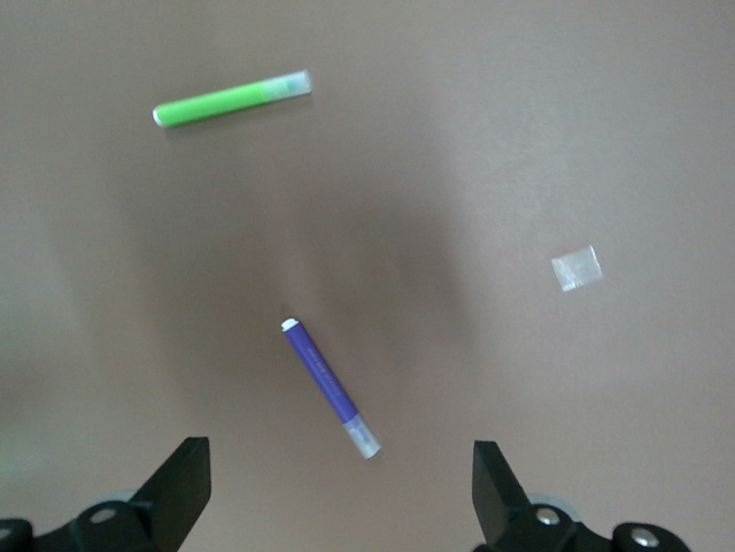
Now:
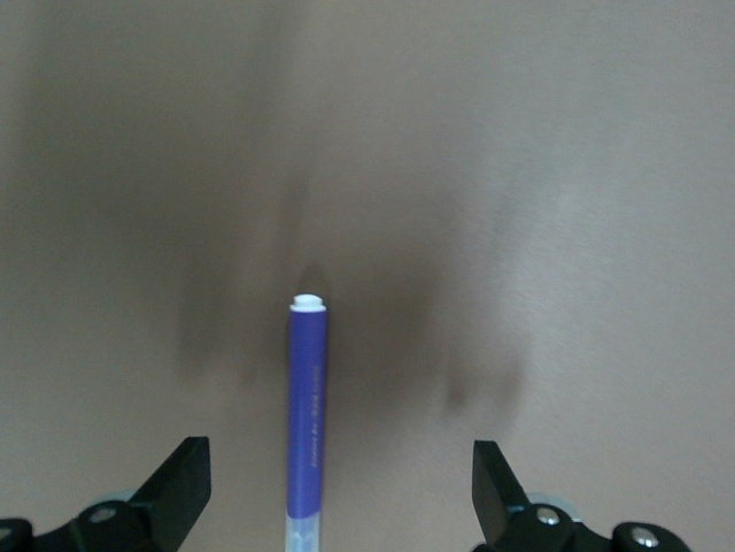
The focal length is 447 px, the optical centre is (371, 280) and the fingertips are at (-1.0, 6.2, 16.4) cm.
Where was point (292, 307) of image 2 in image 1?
[282, 330]
